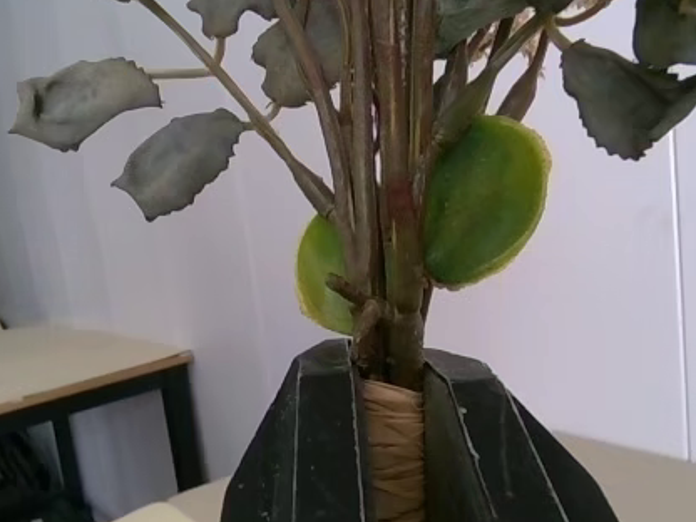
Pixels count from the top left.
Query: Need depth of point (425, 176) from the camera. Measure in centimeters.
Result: 9.3
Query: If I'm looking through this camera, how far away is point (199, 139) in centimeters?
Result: 11.0
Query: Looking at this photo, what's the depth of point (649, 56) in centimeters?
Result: 8.9
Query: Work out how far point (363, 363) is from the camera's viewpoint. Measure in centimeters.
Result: 9.3
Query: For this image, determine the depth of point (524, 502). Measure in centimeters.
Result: 6.2
